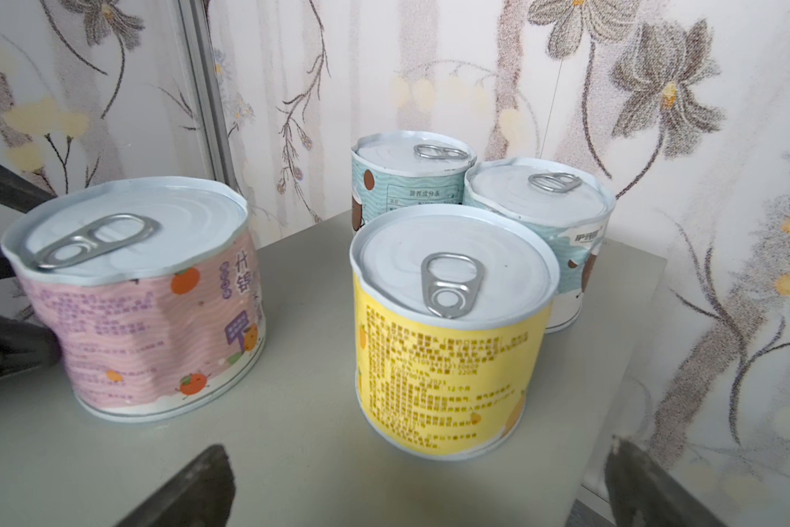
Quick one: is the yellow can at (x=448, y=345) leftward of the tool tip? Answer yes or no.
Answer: no
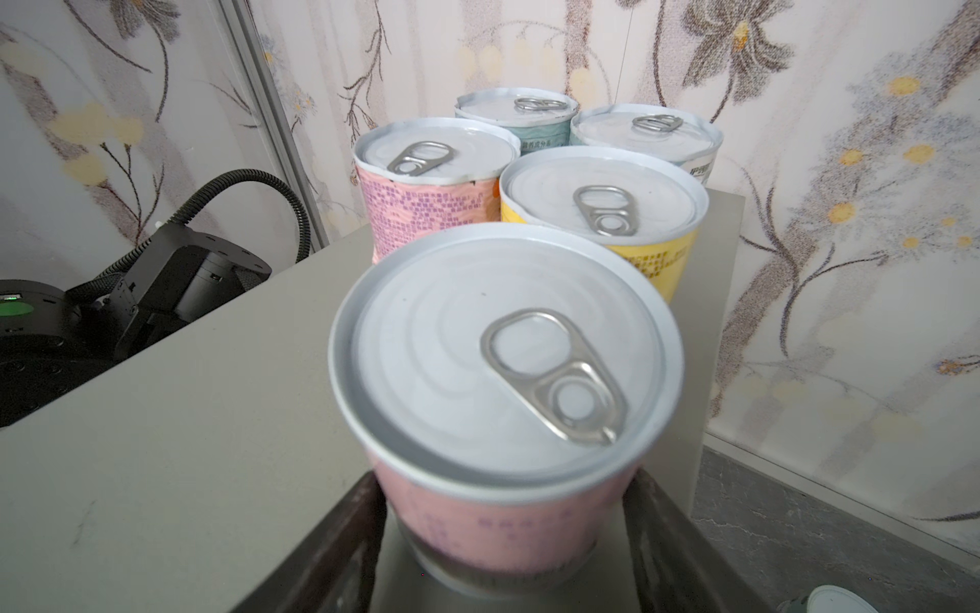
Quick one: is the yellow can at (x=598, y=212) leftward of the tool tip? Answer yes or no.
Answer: no
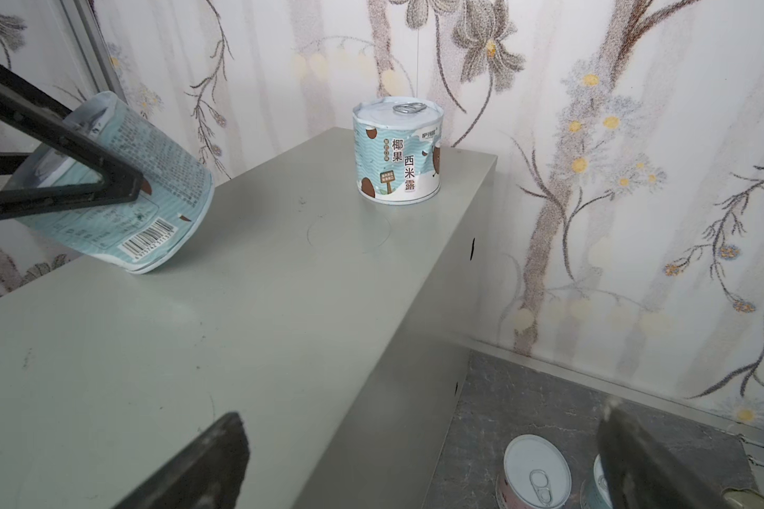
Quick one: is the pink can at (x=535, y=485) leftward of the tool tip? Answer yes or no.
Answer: no
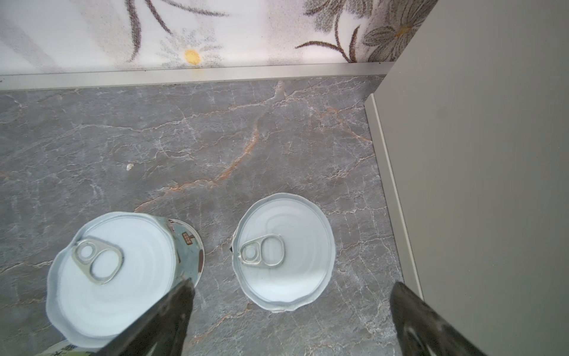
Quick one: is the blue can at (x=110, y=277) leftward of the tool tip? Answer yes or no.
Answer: yes
